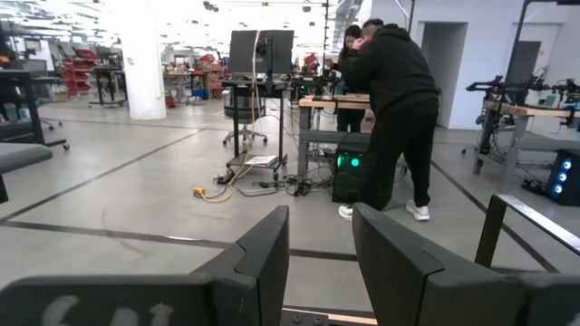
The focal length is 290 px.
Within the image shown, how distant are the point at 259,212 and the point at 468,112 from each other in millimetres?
4573

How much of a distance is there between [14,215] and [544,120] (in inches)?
193.86

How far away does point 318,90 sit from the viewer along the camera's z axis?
306.3 cm

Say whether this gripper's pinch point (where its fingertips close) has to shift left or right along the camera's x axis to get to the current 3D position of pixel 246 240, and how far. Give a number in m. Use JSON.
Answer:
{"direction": "left", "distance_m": 0.022}

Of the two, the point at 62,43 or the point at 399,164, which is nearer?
the point at 399,164

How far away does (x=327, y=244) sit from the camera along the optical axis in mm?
2035

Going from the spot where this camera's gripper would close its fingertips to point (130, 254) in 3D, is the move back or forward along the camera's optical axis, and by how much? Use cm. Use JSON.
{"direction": "forward", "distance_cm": 173.7}

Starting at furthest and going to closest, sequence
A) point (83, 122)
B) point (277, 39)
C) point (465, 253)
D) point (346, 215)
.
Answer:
1. point (83, 122)
2. point (277, 39)
3. point (346, 215)
4. point (465, 253)

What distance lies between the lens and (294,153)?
11.881ft

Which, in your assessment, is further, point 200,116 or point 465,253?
point 200,116

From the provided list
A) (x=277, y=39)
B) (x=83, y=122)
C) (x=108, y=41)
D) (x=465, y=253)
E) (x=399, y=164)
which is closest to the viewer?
(x=465, y=253)

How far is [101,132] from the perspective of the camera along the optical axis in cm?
440.6

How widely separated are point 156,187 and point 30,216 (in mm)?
918

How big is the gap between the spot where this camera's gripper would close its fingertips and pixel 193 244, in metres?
2.037

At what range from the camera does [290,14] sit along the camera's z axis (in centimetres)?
478.8

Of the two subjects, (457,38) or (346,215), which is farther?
(457,38)

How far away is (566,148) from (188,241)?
137.49 inches

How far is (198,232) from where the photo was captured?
209.5 cm

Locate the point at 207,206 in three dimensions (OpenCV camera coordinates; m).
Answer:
(-0.721, 0.342, 2.466)

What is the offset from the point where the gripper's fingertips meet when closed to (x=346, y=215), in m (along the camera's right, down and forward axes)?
(0.438, 0.388, 2.343)

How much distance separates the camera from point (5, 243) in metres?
1.891

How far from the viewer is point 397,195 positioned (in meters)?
2.880

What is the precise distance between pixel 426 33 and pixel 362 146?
13.877 feet

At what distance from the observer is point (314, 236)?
2.131 m

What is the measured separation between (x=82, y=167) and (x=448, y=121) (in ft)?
18.398

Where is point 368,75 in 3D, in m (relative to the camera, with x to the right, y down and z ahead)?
(0.512, -0.616, 1.987)

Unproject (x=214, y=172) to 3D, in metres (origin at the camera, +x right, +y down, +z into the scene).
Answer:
(-0.868, 0.068, 3.244)
